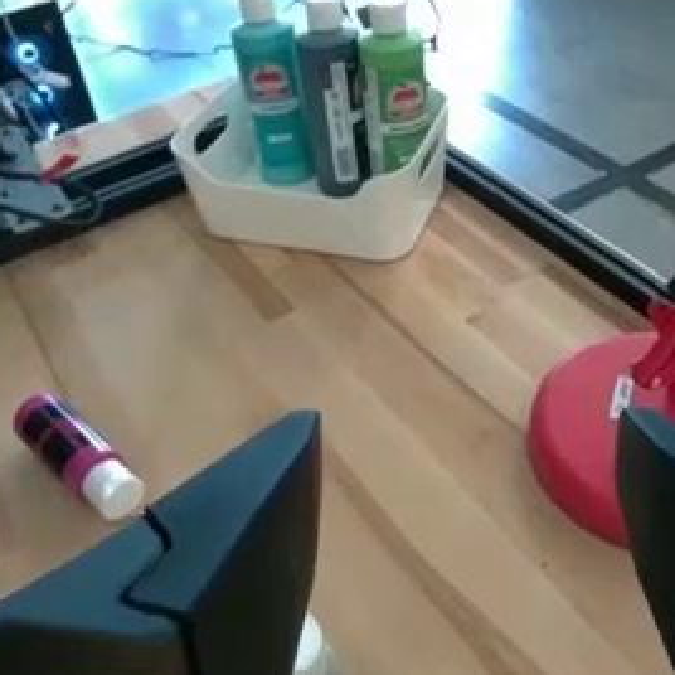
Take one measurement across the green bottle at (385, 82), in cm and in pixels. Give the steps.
Physical size ≈ 4.7 cm
Edges: (362, 84), (425, 80)
Apparent size = √((425 - 362)² + (84 - 80)²) = 63 px
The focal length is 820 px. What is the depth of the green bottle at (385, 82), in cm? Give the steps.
Depth = focal length × physical size / apparent size = 820 × 4.7 / 63 = 61.2 cm
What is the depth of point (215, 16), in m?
3.222
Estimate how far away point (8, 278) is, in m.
0.648
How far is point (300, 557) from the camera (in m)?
0.092
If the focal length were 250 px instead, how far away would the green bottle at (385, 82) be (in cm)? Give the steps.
Depth = focal length × physical size / apparent size = 250 × 4.7 / 63 = 18.7 cm
